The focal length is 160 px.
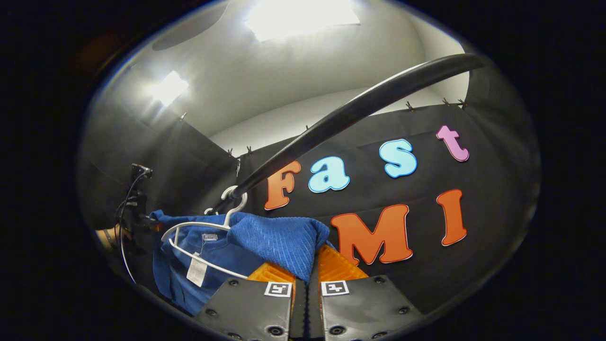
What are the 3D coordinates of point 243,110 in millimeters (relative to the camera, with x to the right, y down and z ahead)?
(-1056, -1246, 2230)

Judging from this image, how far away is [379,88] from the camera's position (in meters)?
0.077

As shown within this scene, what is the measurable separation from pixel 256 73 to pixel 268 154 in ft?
5.017

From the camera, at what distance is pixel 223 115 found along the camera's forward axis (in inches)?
88.74

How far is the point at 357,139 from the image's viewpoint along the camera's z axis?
0.871 m

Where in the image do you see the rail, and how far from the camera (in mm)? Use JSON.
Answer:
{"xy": [350, 111], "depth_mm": 97}

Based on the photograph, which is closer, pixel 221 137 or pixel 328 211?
pixel 328 211

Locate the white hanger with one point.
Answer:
[202,223]

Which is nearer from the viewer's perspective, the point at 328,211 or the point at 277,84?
the point at 328,211

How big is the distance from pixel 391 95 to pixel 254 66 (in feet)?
7.412

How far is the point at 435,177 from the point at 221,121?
308.0 centimetres

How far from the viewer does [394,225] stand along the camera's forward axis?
0.549m

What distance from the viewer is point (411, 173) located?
2.024 ft

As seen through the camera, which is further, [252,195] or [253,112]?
[253,112]

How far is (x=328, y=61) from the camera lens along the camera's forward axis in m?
1.444

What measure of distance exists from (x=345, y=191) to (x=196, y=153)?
107.2 centimetres

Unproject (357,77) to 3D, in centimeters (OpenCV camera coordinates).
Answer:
(75.8, -156.8, 166.1)

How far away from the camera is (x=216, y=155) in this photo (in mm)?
1094

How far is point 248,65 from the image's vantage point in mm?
1442
